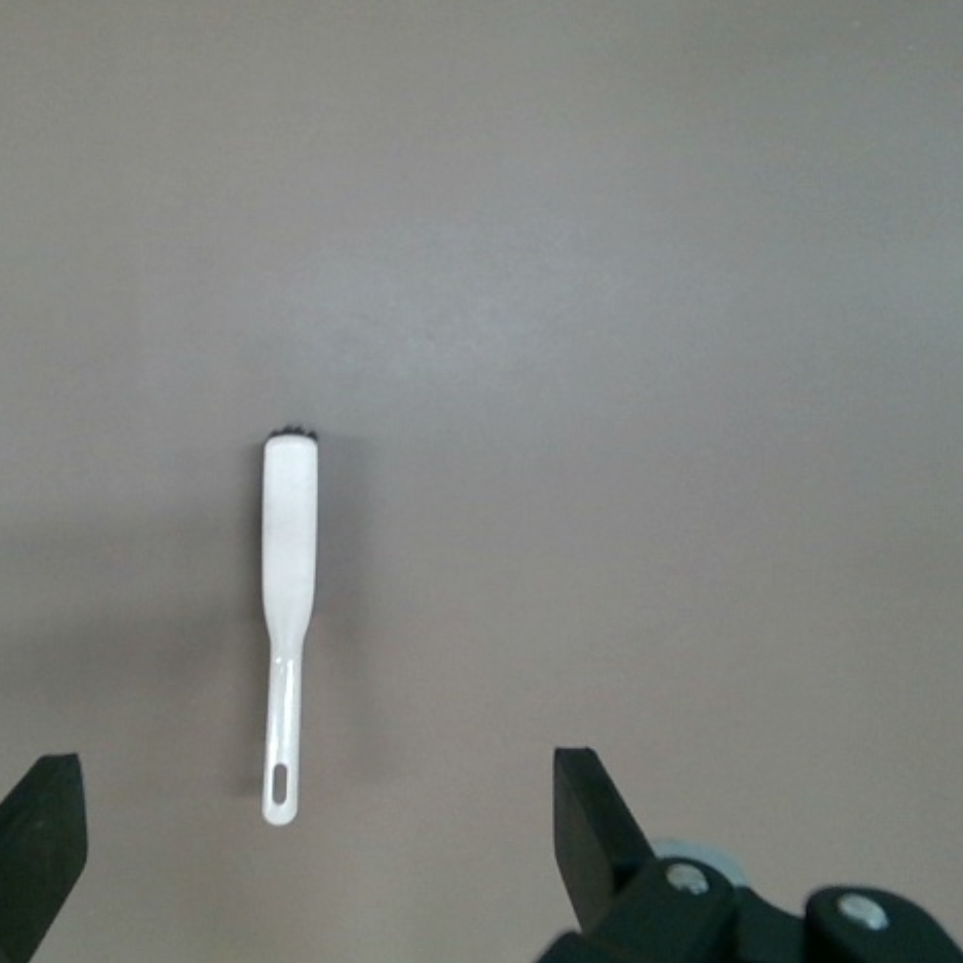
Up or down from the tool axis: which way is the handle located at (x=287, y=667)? Down.
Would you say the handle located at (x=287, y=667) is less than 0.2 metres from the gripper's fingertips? Nope.
